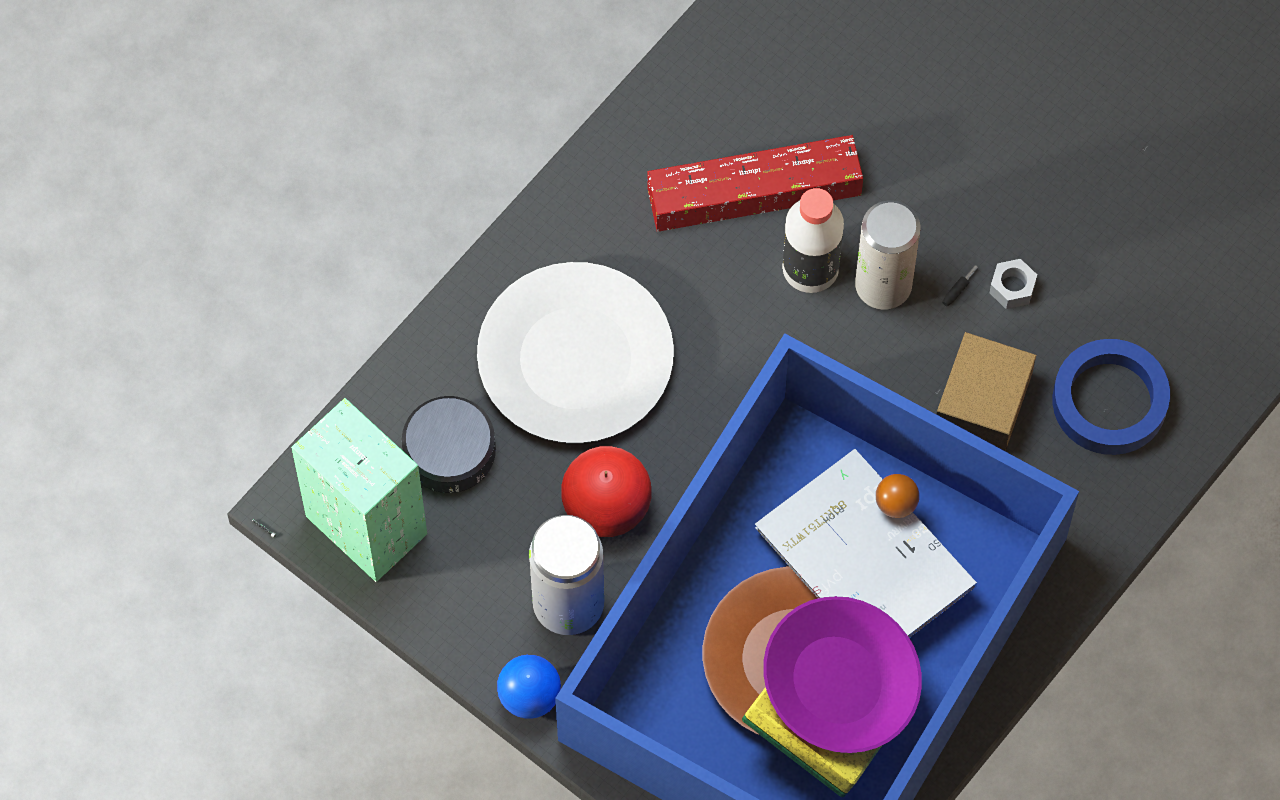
Now find how far the plate at [842, 674] is from the nut at [1013, 271]. Report lengths in cm. 45 centimeters
Checking: how far is the plate at [842, 674] from my camera right now, in cm? 367 centimeters
What is the true 3D distance from the jar at [567, 575] to the box at [986, 388], in cm? 45 centimeters
So how far away from us is the box at [986, 388] in this picture, in cm? 380 centimeters
Compute the depth of the nut at [1013, 271] in camera coordinates. Report lengths in cm. 388 centimeters
How far from the spot at pixel [813, 456] is the spot at pixel [643, 757], in cm? 36 centimeters
